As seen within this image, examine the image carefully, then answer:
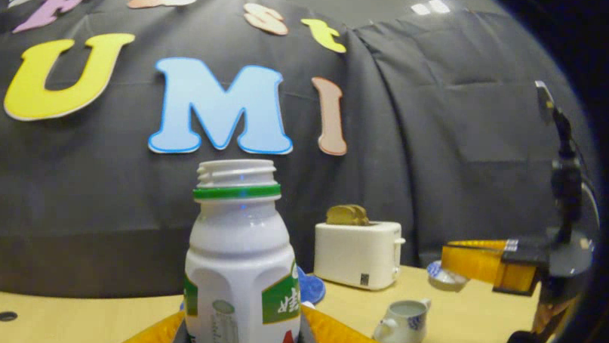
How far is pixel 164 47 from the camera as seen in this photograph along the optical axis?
20.03 inches

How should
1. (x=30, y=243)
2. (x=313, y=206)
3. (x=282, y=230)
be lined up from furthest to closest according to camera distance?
1. (x=313, y=206)
2. (x=30, y=243)
3. (x=282, y=230)

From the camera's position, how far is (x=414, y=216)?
87.3cm

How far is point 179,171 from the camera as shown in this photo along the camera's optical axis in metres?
0.484

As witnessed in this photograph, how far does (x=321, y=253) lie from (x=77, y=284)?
0.631 meters

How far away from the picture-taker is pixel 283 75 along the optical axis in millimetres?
762

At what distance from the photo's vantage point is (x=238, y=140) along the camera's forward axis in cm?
59.4

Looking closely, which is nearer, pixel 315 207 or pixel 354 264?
pixel 354 264

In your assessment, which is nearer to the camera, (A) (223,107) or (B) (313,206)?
(A) (223,107)

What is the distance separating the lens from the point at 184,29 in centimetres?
56.0

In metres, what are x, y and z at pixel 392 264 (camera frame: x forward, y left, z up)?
(0.522, -0.226, -0.236)

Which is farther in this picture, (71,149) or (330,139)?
(330,139)

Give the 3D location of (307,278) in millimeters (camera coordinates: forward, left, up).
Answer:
(499, -18, -270)

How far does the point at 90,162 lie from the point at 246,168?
0.490m

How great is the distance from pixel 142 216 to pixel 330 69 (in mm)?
913

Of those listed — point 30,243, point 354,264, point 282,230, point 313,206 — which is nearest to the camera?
point 282,230

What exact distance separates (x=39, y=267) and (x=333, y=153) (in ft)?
3.041

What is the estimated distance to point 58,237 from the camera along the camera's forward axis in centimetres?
28.2

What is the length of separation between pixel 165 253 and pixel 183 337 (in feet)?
1.459

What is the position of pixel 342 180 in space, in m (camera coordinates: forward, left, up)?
(0.845, -0.137, -0.031)

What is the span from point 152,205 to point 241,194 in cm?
45.7

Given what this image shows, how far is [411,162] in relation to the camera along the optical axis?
0.909 m

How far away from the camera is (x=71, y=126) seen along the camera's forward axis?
33.4 cm
